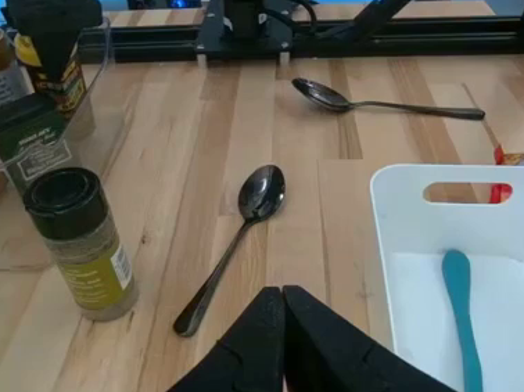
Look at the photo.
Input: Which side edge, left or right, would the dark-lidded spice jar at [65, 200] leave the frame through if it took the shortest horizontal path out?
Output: left
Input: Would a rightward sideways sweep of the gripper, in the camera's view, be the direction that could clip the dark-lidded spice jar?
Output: no
